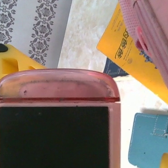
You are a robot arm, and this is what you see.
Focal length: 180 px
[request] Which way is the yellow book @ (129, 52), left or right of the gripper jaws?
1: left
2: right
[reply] 2
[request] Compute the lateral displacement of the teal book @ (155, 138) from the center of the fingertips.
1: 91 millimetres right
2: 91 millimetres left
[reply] 1
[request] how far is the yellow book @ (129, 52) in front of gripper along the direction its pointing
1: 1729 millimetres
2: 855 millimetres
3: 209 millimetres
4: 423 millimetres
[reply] 3
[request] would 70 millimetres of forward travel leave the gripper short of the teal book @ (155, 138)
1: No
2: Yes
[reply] 2
